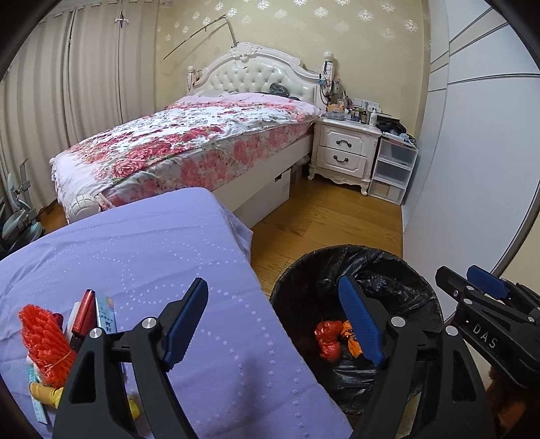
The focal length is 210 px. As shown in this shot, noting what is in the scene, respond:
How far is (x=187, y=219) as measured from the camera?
0.892 feet

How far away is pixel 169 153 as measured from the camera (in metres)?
0.569

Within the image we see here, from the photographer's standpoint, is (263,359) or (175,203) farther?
(175,203)

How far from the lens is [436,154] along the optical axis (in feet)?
2.673

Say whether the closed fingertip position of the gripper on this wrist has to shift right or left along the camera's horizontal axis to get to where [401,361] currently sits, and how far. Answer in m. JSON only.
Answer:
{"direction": "right", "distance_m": 0.043}

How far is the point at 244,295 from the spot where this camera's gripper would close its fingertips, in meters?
0.065

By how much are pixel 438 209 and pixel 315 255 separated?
756 mm

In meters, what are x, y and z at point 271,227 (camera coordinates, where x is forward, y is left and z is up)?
(1.275, 0.008, -0.004)

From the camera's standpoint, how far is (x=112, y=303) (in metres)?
0.159

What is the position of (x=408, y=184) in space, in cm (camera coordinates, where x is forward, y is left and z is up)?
(145.3, -114.2, 35.8)

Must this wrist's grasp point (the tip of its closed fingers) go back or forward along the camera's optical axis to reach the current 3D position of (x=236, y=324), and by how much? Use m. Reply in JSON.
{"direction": "forward", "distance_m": 0.029}

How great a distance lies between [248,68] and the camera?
1732 mm

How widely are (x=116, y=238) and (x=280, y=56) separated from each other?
2.175 metres

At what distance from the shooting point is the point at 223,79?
1919mm

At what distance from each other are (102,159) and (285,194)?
1175 mm

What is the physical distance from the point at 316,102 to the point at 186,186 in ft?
5.380

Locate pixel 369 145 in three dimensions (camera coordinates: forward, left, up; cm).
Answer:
(138.4, -74.6, 62.9)

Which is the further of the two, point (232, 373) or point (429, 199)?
point (429, 199)

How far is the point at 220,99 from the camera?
1.666m

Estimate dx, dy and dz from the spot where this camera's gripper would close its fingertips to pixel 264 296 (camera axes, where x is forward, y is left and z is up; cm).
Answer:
(5.7, 0.7, -3.0)

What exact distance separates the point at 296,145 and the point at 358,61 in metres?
1.132

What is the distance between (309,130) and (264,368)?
64.61 inches

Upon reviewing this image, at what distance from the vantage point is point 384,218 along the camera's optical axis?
1.395 m

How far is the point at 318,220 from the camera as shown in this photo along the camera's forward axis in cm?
134.3

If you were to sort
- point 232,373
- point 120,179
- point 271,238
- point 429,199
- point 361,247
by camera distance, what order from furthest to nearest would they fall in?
point 271,238, point 429,199, point 120,179, point 361,247, point 232,373

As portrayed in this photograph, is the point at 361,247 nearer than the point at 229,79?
Yes

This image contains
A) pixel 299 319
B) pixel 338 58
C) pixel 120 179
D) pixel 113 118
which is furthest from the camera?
pixel 113 118
